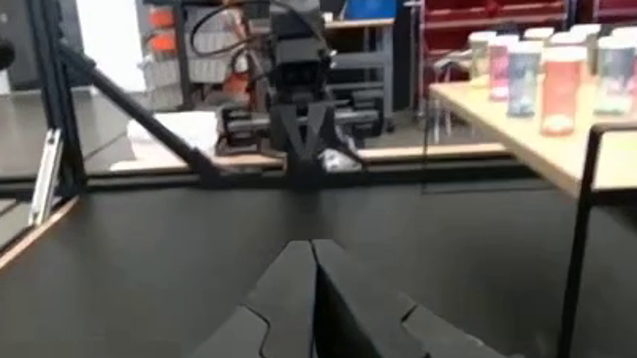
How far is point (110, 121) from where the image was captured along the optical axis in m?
4.13

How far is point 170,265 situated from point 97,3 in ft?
16.23

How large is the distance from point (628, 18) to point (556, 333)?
4.48m

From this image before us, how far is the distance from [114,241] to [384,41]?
3.91 metres

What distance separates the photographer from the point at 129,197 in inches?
29.34

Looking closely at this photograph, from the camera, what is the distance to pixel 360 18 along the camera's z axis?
4.18 meters

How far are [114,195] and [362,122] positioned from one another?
0.40 m

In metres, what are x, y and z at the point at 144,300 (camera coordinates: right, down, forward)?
(-0.163, 0.114, 0.467)

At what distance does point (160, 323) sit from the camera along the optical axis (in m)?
0.43

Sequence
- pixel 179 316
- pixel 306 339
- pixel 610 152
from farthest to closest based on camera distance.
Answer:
pixel 179 316 > pixel 610 152 > pixel 306 339

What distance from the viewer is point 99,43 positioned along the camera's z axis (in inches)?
188.32

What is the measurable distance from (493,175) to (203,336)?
511 millimetres

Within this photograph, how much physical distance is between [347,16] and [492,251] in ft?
12.78

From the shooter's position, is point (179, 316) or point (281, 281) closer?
point (281, 281)

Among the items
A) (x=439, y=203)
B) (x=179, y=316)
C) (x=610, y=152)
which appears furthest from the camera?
(x=439, y=203)

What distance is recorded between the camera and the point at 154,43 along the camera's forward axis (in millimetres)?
2632

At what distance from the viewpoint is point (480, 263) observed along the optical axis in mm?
524

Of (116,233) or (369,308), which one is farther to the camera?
(116,233)

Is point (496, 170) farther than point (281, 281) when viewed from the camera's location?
Yes

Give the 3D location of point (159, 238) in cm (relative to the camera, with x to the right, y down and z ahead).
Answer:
(-19.2, 7.2, 60.0)

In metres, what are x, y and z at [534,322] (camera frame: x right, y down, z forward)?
(0.169, 0.114, 0.428)

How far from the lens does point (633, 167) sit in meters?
0.29

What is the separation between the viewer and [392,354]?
6.2 cm
